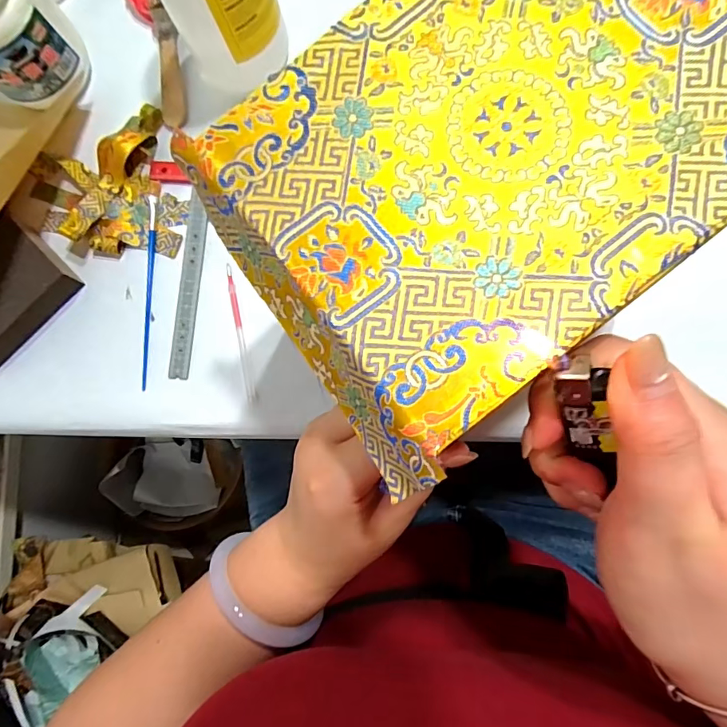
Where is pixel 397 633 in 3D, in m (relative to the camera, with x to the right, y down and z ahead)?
(0.021, 0.165, 0.274)

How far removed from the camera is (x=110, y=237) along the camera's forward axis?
36.6 centimetres

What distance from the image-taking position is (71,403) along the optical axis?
36.4 cm

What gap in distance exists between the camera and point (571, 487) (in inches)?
7.11

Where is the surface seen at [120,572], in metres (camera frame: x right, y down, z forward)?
(-0.351, 0.304, 0.656)

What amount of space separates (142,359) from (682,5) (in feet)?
1.182

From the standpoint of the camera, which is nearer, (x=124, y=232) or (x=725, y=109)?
(x=725, y=109)

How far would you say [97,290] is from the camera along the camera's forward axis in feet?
1.219

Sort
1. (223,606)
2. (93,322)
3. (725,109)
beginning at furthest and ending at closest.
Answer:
(93,322)
(223,606)
(725,109)

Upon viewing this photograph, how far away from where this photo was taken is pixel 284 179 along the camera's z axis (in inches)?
6.74

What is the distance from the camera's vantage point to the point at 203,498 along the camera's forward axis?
0.818 meters

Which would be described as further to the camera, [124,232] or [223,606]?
[124,232]

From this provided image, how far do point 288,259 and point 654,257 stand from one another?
12.2 centimetres

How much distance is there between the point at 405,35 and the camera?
0.175 m

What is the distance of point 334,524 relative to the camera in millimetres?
231

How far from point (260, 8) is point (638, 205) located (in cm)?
30.1

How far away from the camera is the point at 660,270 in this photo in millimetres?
152

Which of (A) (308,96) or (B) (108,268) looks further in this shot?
(B) (108,268)

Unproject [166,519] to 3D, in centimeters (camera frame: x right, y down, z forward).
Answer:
(-35.0, 28.0, 81.0)

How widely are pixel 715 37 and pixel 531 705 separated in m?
0.270

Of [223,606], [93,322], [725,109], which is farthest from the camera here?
[93,322]

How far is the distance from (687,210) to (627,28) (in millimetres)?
68

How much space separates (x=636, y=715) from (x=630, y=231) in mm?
201
